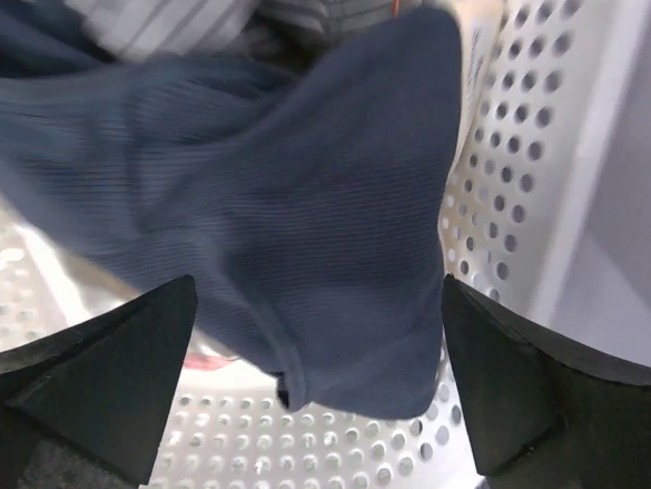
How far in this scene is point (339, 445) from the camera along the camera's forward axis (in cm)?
22.3

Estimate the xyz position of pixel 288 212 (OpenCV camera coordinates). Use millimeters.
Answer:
(-13, -11, 150)

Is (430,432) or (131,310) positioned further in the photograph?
(430,432)

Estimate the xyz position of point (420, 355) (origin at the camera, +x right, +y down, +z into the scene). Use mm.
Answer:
(39, 46, 182)

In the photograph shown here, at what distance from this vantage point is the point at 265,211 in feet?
0.493

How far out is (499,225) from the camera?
7.02 inches

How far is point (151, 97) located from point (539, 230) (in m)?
0.137

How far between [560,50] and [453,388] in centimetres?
14.5

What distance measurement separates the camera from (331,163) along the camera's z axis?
14.5 cm

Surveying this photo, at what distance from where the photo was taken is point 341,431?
22.9 cm

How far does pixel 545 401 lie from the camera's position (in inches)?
2.95

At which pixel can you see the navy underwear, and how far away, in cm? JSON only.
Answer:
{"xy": [301, 213], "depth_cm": 15.0}

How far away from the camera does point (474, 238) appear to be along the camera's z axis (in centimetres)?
19.5

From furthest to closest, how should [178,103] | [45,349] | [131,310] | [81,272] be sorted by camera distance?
1. [81,272]
2. [178,103]
3. [131,310]
4. [45,349]

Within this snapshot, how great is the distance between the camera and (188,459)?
0.701ft

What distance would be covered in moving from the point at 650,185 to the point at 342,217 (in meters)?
0.115

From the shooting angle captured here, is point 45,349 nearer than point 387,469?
Yes

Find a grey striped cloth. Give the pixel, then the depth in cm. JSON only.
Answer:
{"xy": [211, 1], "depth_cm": 11.7}

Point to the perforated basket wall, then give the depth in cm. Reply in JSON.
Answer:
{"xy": [523, 135], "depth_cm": 16.4}

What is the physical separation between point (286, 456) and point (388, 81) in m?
0.182
